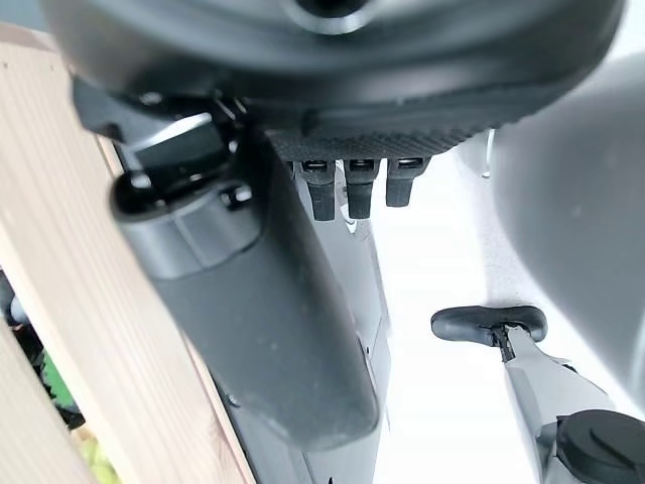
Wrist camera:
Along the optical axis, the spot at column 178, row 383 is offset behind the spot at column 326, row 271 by 0.13 m.
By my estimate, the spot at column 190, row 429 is 0.22 m from the camera.
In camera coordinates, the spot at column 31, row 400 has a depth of 0.15 m.
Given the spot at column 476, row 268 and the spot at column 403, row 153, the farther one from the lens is the spot at column 476, row 268.
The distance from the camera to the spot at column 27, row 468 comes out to 0.14 m.
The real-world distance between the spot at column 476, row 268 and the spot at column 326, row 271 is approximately 0.61 m.
